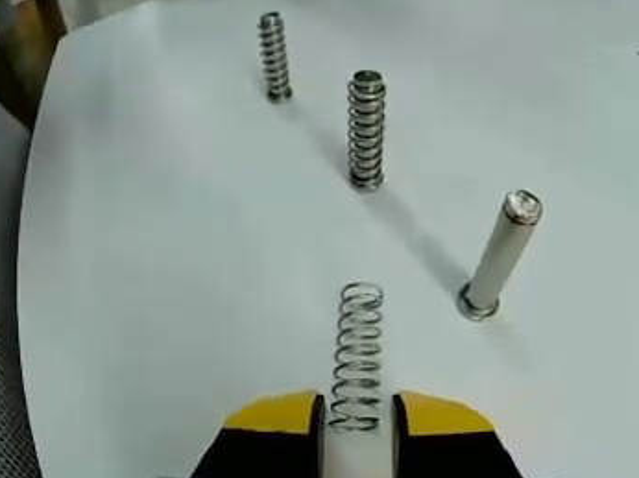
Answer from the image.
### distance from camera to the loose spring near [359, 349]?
136 millimetres.

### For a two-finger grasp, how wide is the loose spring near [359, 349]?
16 millimetres.

